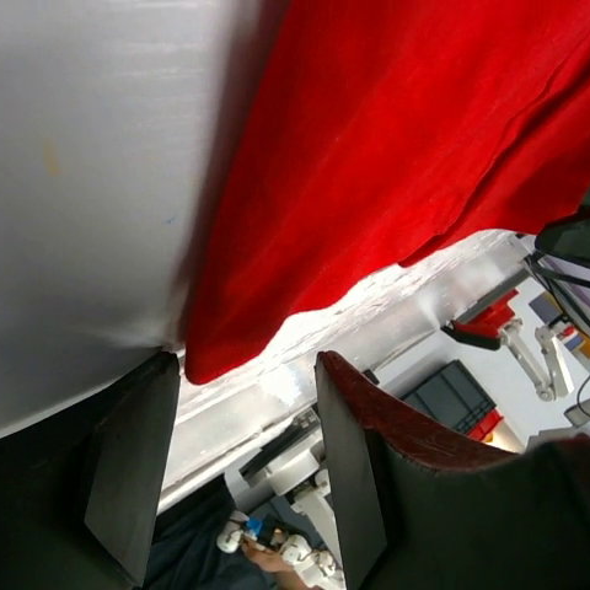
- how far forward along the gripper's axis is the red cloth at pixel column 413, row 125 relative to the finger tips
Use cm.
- ~1.1 centimetres
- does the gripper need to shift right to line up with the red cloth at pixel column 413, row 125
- yes
